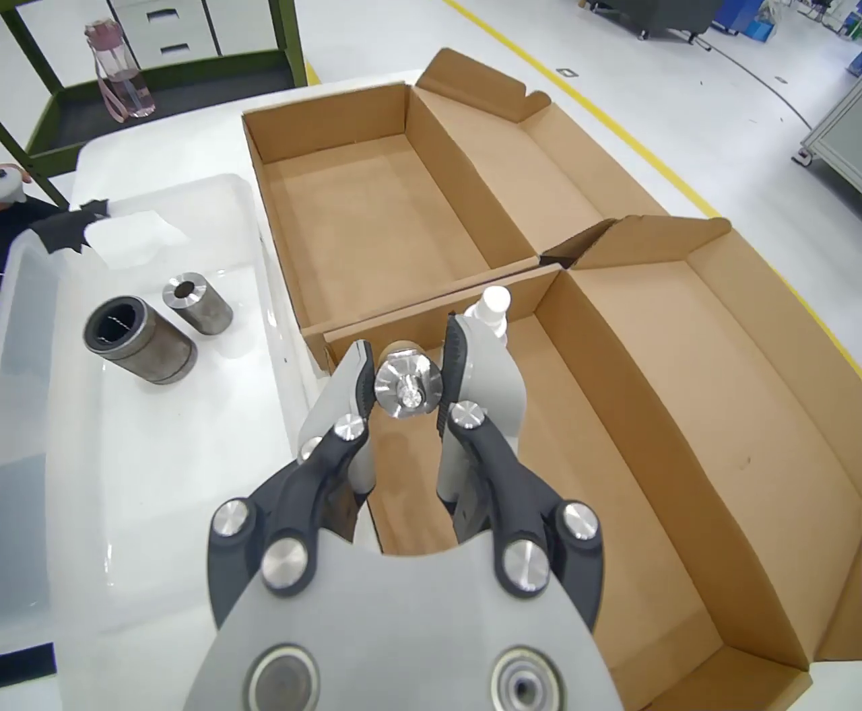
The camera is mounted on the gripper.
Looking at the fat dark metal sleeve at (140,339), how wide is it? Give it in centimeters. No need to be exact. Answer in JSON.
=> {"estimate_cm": 5}
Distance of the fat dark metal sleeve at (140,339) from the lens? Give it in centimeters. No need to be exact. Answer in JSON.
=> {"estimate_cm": 24}
